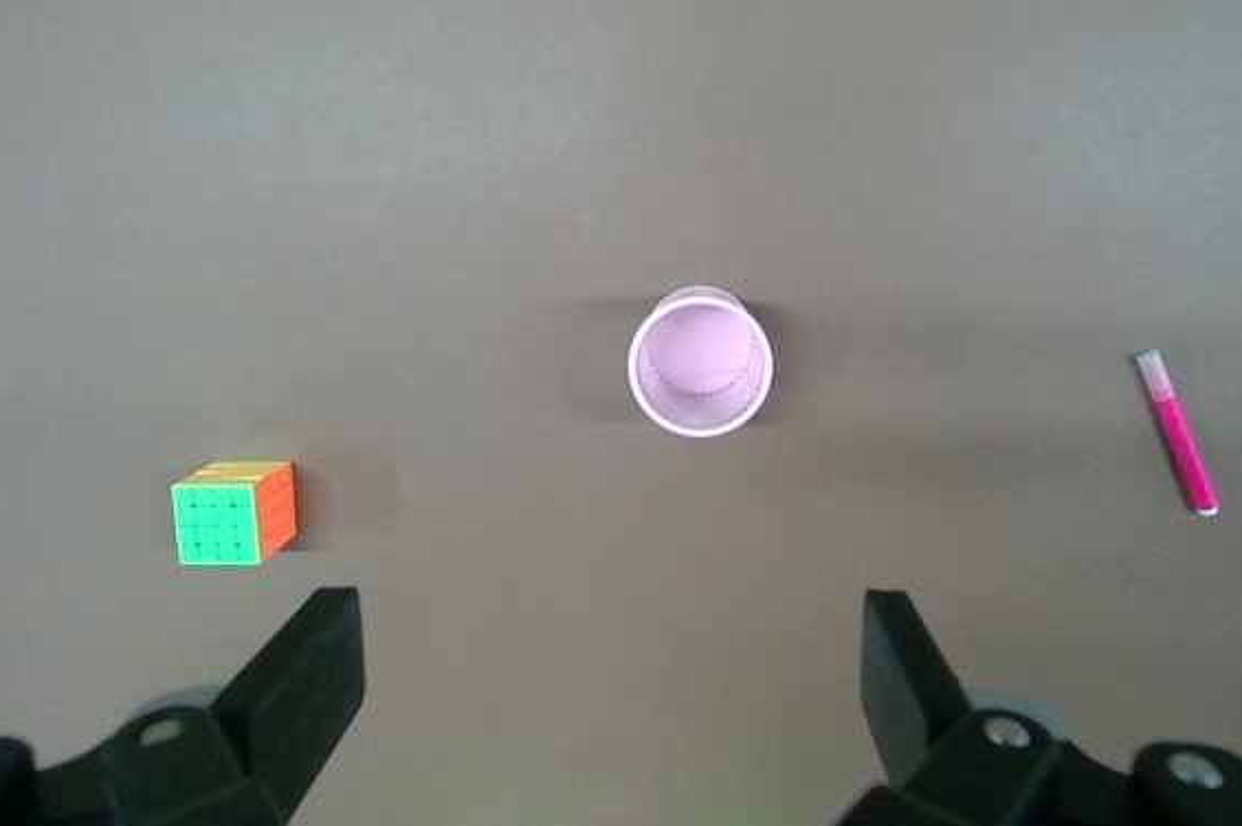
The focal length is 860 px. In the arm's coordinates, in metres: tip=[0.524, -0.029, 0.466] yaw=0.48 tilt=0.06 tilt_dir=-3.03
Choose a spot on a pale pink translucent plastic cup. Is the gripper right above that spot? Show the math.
Pale pink translucent plastic cup: at (700, 361)
Spot straight below the gripper: (686, 368)
Gap right in the picture ≈ 0.010 m
Gap up in the picture ≈ 0.004 m
Picture right, in the arm's axes = (cos(yaw), sin(yaw)) = (cos(0.48), sin(0.48)) = (0.887, 0.462)
Picture up, in the arm's axes = (-sin(yaw), cos(yaw)) = (-0.462, 0.887)
Move = gap right × picture right + gap up × picture up = 0.010 × (0.887, 0.462) + 0.004 × (-0.462, 0.887) = (0.007, 0.008) m
Goal = tip + move = (0.524, -0.029) + (0.007, 0.008) = (0.531, -0.021) m
Distance to move = √(0.007² + 0.008²) = 0.011 m
Lined up (within 0.02 m)? 0.011 < 0.02, so yes
